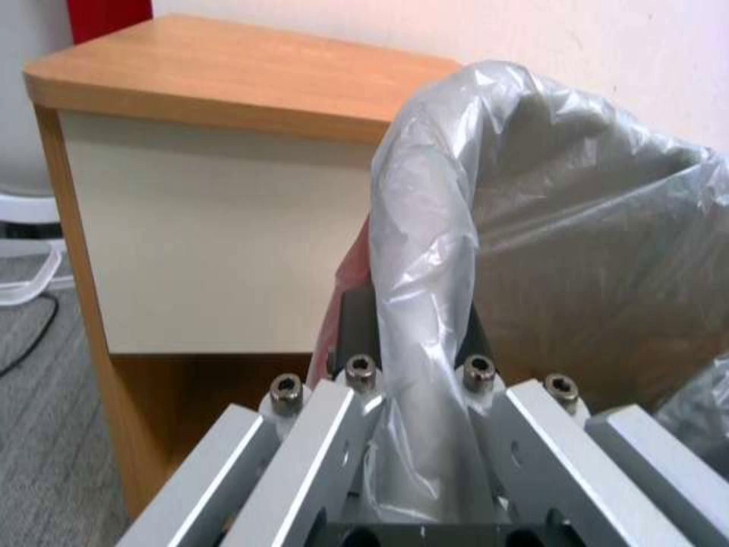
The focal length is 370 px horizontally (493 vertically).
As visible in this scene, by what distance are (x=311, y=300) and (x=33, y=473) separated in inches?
19.28

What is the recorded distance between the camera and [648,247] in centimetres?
14.1

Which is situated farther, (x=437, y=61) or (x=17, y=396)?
(x=17, y=396)

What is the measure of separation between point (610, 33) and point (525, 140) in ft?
2.224

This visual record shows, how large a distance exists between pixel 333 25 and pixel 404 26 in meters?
0.107

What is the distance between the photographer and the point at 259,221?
0.271 m

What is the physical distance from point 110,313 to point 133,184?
8.7cm

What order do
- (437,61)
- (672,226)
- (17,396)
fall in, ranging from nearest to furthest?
(672,226) < (437,61) < (17,396)

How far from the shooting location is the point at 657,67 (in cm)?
65.9

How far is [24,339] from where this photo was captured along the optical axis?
2.135 feet

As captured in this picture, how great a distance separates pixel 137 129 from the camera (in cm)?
22.9

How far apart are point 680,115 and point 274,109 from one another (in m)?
0.830

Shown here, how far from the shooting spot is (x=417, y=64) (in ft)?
1.516

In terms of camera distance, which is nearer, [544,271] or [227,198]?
[544,271]

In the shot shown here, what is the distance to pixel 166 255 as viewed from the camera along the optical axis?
0.887 ft

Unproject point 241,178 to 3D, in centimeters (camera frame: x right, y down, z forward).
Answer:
(-8.4, -4.8, 25.5)

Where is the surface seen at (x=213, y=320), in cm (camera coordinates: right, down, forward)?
(-12.2, 2.9, 30.2)

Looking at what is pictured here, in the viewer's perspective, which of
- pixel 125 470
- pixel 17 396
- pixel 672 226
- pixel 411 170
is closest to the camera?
pixel 411 170

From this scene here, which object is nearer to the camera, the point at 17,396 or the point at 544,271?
the point at 544,271

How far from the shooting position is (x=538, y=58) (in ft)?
2.015

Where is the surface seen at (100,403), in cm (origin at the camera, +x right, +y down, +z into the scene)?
(-42.1, 15.7, 58.9)

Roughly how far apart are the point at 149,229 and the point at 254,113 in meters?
0.102

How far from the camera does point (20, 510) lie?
470 millimetres
